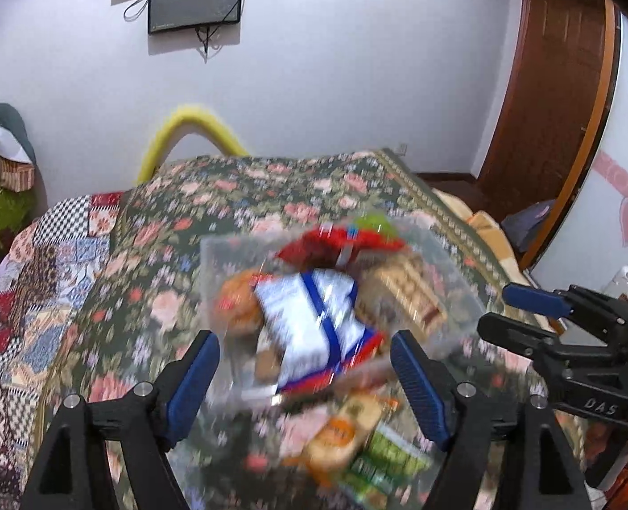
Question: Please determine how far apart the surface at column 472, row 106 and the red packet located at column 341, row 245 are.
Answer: 2052 mm

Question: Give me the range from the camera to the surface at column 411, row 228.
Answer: It's about 314 mm away.

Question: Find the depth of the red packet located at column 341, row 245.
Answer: Roughly 199 mm from the viewpoint.

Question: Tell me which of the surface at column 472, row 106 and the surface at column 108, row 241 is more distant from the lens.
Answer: the surface at column 472, row 106

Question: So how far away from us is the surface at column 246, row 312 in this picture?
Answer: Depth: 226 mm.

